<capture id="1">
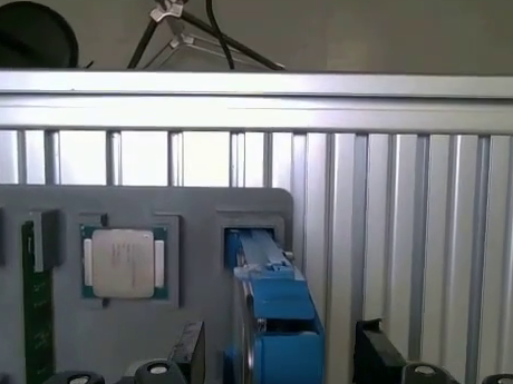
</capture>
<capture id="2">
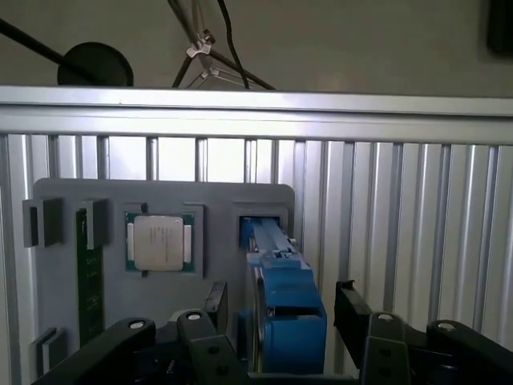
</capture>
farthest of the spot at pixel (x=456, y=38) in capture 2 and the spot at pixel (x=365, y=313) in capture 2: The spot at pixel (x=456, y=38) in capture 2.
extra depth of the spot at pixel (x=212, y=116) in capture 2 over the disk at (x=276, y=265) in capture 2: 12cm.
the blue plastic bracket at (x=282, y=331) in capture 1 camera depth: 13cm.
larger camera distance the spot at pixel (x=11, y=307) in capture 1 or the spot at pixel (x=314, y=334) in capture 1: The spot at pixel (x=11, y=307) in capture 1.
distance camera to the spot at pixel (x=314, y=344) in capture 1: 13cm.
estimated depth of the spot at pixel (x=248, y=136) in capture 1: 29cm.
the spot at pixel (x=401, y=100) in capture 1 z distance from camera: 29cm.
